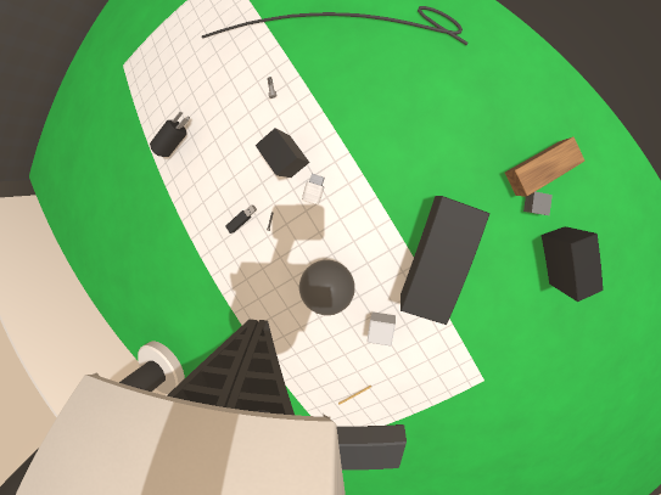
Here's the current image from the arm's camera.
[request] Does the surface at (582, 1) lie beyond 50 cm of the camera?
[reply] Yes.
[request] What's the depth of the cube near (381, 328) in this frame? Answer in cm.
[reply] 30.3
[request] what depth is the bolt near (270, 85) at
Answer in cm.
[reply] 30.5
